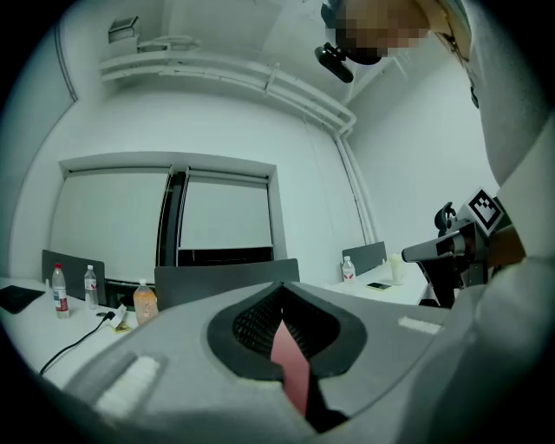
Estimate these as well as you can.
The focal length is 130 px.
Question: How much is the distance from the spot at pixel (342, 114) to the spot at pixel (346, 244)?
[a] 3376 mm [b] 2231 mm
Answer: [b]

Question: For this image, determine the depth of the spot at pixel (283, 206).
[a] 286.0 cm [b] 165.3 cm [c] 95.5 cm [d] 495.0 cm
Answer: [c]

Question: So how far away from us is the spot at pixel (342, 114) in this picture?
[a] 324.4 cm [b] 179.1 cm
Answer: [b]

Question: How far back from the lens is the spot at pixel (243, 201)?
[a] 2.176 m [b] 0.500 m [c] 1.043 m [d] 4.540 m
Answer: [c]

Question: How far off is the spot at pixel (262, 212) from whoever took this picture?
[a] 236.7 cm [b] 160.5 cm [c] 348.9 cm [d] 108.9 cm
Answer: [d]

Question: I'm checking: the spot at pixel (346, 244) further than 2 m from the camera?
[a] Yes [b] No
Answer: [b]

